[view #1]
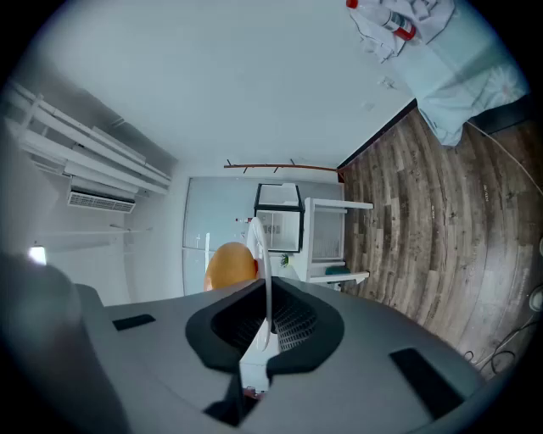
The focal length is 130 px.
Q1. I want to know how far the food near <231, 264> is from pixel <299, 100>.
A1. 1.13m

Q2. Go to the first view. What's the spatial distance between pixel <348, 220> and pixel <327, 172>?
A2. 0.76m

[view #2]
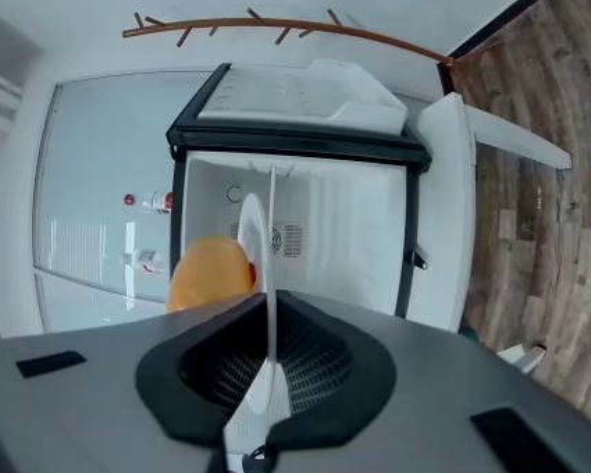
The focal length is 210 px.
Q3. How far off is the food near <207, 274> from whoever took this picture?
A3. 0.13m

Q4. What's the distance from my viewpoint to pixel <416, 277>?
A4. 0.42m

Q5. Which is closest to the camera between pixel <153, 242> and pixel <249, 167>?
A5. pixel <249, 167>

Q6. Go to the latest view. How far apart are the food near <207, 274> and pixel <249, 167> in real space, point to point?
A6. 0.31m

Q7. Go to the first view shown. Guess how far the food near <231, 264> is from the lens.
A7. 0.13m

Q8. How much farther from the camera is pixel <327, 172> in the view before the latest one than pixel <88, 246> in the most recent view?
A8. 1.01m

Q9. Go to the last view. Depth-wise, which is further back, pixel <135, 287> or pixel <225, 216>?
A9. pixel <135, 287>

